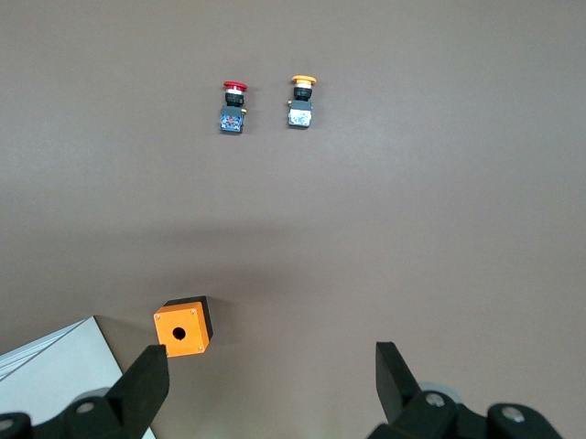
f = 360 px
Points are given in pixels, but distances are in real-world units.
1. What's the straight distance from the point at (485, 309) over to the point at (211, 337)?
49.5 centimeters
2. the orange cube at (181, 328) further than 100 centimeters from cam
No
3. Guess how far the point at (211, 337) is from the lens.
62.7 centimeters
4. Estimate how far the orange cube at (181, 328) lies from the point at (276, 263) in the physical scene.
19.0 centimeters
5. So how far is the point at (171, 176) from the point at (377, 416)?
58.3 centimeters
